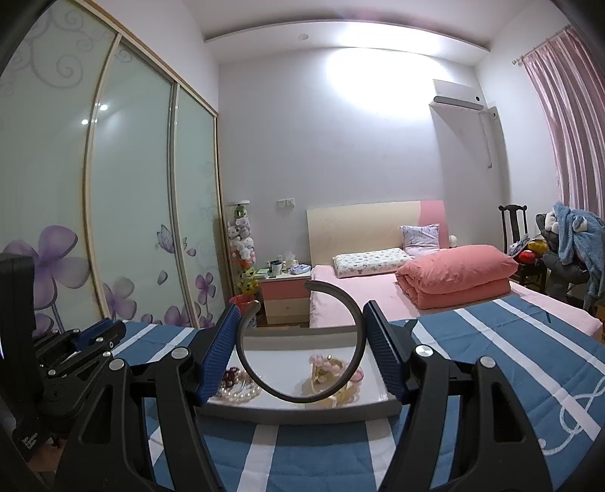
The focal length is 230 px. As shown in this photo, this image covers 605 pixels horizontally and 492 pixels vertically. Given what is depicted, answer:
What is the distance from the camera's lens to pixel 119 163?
93.2cm

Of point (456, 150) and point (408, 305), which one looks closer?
point (408, 305)

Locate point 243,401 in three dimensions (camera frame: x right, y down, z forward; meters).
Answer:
(-0.082, 0.215, 0.264)

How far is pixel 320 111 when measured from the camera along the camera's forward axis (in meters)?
2.183

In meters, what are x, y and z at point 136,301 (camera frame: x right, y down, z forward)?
(-0.927, 0.309, 1.036)

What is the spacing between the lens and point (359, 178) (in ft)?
7.322

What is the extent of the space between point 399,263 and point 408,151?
4.111 ft

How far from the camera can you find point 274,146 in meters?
2.258

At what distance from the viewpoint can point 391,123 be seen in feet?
7.018

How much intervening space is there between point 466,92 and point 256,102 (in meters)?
2.579

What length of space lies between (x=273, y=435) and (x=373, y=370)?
180mm

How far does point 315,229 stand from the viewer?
88.90 inches

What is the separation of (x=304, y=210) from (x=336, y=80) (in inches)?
60.91

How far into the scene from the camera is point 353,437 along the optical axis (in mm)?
190

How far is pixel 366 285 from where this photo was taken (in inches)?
63.20

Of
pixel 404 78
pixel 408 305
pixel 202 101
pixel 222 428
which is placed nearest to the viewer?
pixel 222 428

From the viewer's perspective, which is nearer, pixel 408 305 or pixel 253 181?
pixel 408 305

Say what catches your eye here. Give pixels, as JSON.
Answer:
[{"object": "dark open bangle", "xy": [360, 332]}]
